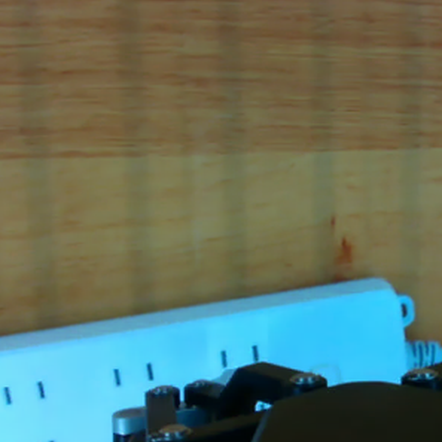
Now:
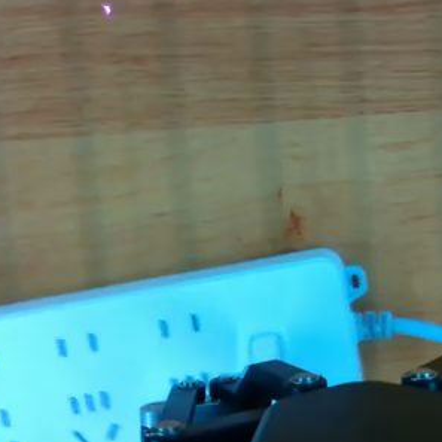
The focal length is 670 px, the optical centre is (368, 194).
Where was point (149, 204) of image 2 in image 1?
[201, 228]
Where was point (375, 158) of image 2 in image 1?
[427, 190]
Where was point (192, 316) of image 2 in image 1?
[253, 346]
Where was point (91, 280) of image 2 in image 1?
[136, 303]
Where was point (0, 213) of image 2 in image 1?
[43, 233]
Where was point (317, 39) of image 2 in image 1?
[379, 71]
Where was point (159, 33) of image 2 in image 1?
[222, 56]
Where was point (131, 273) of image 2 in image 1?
[178, 297]
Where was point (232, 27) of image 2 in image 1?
[296, 54]
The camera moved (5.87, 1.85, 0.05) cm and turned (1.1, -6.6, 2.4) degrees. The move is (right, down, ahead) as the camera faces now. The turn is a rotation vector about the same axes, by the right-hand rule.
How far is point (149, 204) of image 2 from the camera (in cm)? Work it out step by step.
In image 1: (201, 228)
Lens distortion: small
With the camera's turn undone = (201, 228) rotated by (-1.1, 6.6, -2.4) degrees = (283, 245)
Disparity in x = 283 - 149 = 134 px
Pixels from centre = 283 - 368 = -85 px
Depth = (focal length * move right - pixels from centre * move ahead) / disparity = (670 * 5.87 - (-85) * 0.05) / 134 = (3932.9 - (-4.25)) / 134 = 3937.15 / 134 = 29.4 cm
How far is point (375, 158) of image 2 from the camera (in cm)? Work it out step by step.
In image 1: (427, 190)
Lens distortion: small
With the camera's turn undone = (427, 190) rotated by (-1.1, 6.6, -2.4) degrees = (506, 199)
Disparity in x = 506 - 375 = 131 px
Pixels from centre = 506 - 368 = 138 px
Depth = (focal length * move right - pixels from centre * move ahead) / disparity = (670 * 5.87 - 138 * 0.05) / 131 = (3932.9 - 6.9) / 131 = 3926 / 131 = 30.0 cm
